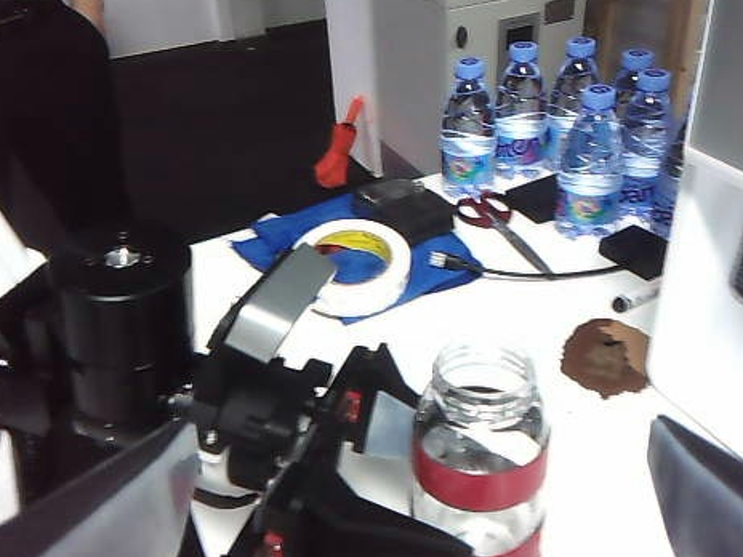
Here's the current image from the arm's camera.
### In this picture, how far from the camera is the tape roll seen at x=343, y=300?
0.686 m, roughly.

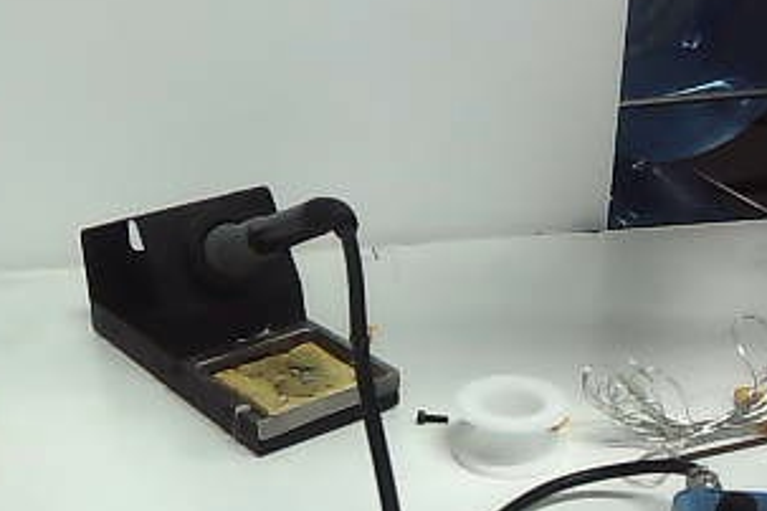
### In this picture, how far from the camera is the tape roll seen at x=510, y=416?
0.491 m, roughly.

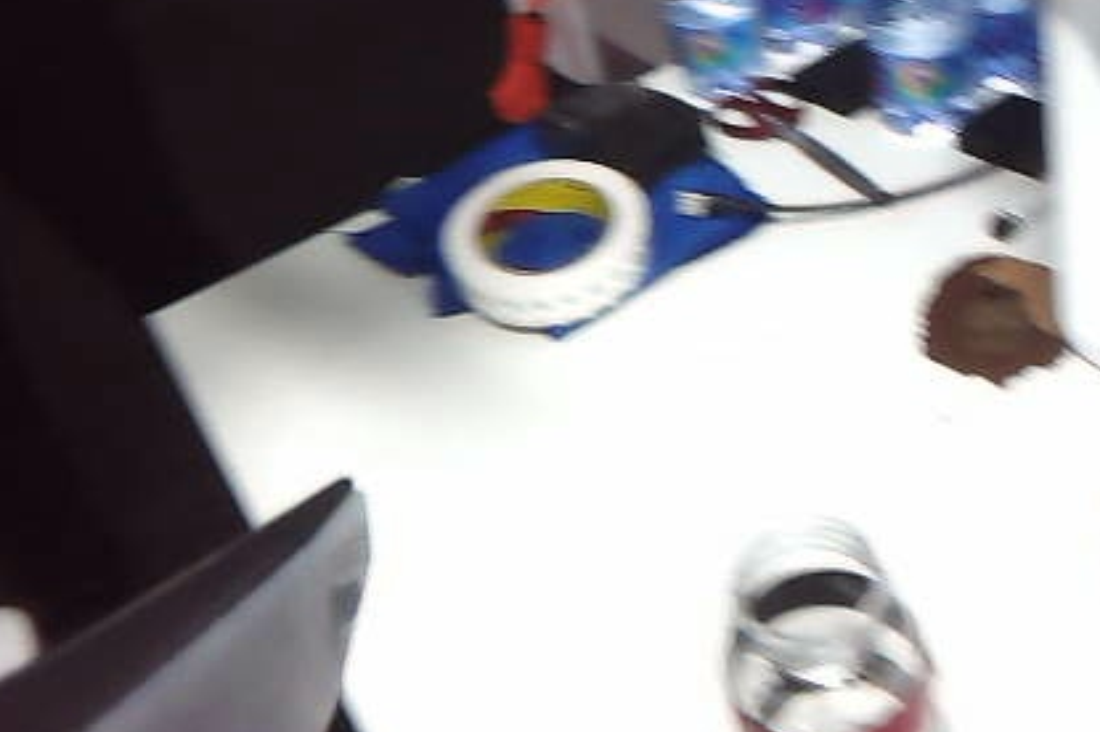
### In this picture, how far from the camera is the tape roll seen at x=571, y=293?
0.674 m, roughly.

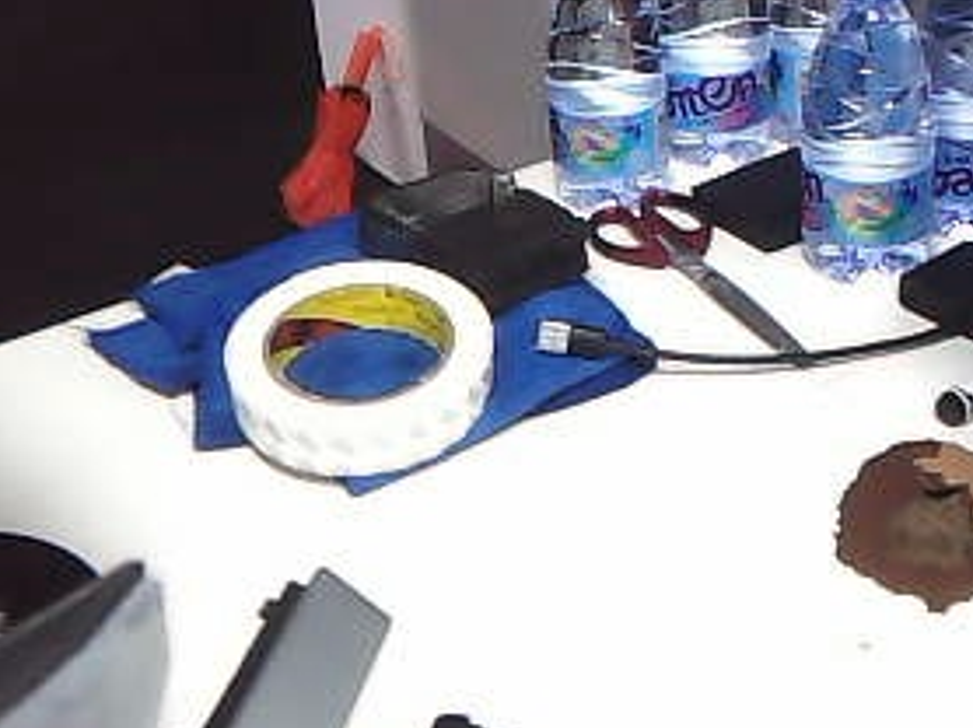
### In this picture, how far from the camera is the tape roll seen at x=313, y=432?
0.671 m, roughly.

